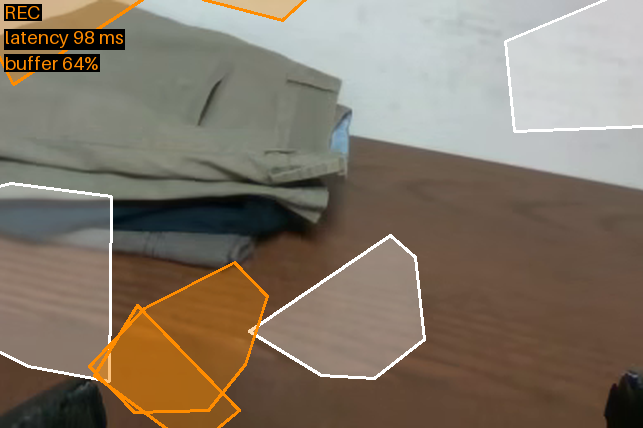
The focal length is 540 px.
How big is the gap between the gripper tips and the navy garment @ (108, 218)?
31.0 cm

